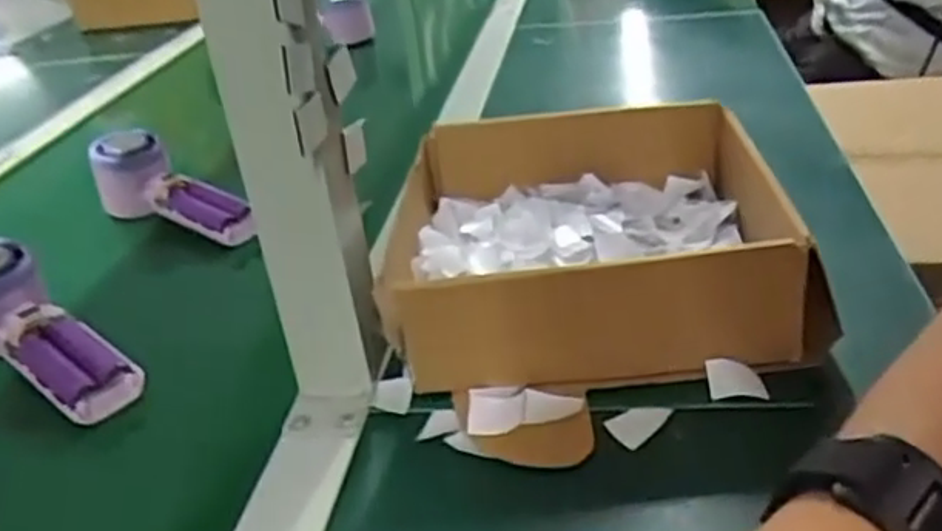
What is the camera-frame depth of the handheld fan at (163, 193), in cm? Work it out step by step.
Edges: (88, 161), (247, 203)
Real span parallel to the image plane ≈ 12.6 cm
Apparent span = √((247 − 88)² + (203 − 161)²) = 164 px
Focal length ≈ 870 px
Depth = focal length × real span / apparent span = 870 × 12.6 / 164 = 66.8 cm
